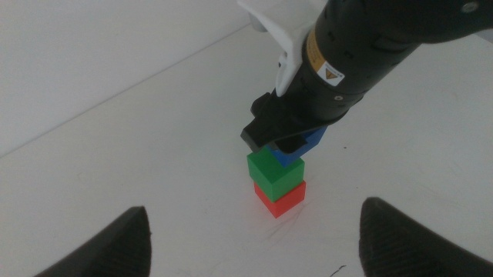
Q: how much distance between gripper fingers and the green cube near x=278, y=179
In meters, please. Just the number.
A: 0.279
